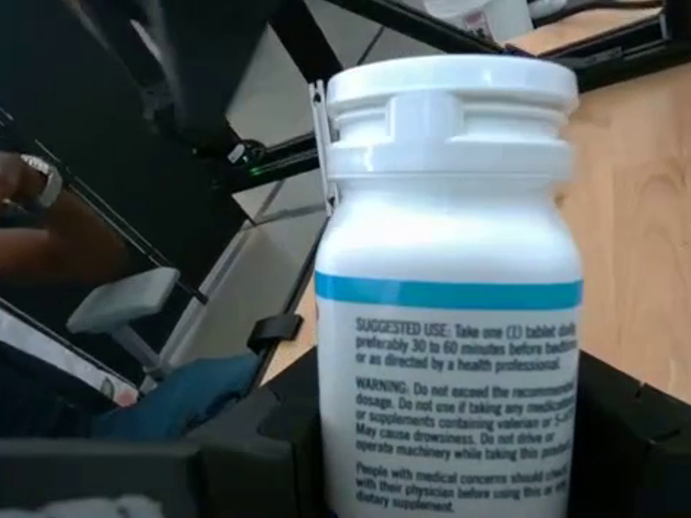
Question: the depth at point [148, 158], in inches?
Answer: ~89.4 inches.

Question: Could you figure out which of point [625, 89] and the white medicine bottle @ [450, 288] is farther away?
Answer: Point [625, 89].

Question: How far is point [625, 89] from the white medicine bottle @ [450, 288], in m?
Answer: ~0.456 meters.

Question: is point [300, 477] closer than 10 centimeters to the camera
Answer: Yes.

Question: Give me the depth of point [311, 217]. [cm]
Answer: ~243.7 centimeters.

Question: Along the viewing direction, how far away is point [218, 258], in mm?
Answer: ~2524 millimeters.

